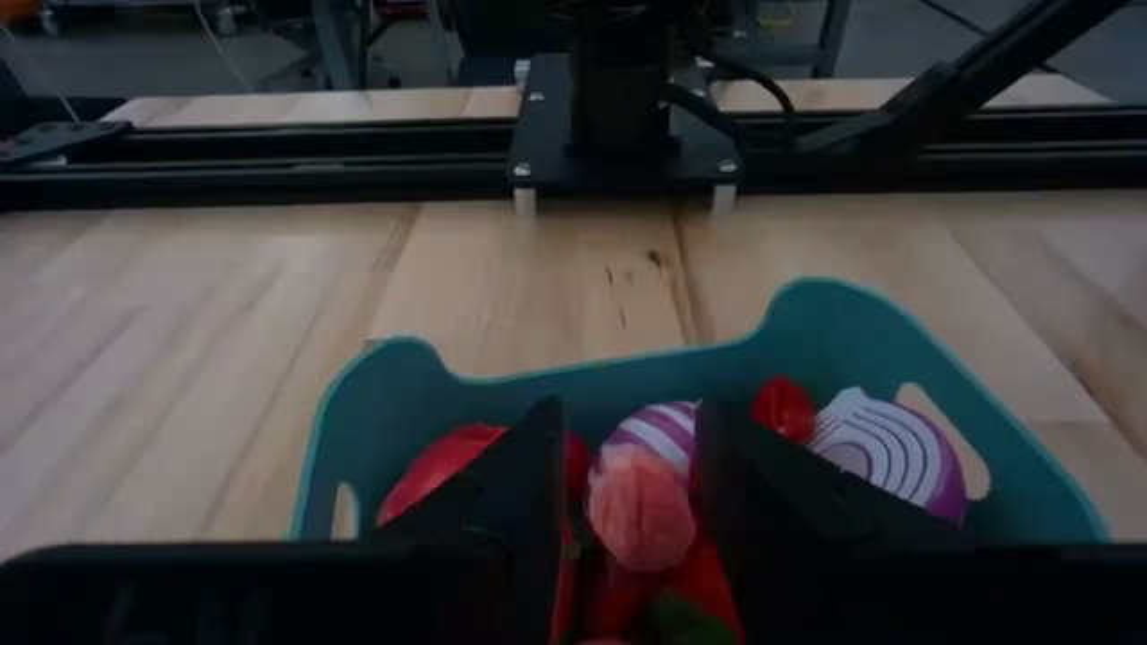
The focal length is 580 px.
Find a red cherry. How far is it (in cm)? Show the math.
Location: (782, 404)
Opposite edges: (759, 394), (812, 420)
Size in the image = sqrt((812 - 759)^2 + (420 - 394)^2) = 59 px
Physical size ≈ 1.6 cm
Distance from the camera = focal length * physical size / size in the image = 580 * 1.6 / 59 = 15.7 cm
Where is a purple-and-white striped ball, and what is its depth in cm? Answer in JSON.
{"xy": [655, 429], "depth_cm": 14.9}
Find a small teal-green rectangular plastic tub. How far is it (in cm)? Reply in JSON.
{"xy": [837, 339], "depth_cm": 16.4}
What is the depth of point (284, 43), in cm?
308.6
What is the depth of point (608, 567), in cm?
13.2
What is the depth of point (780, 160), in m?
0.320
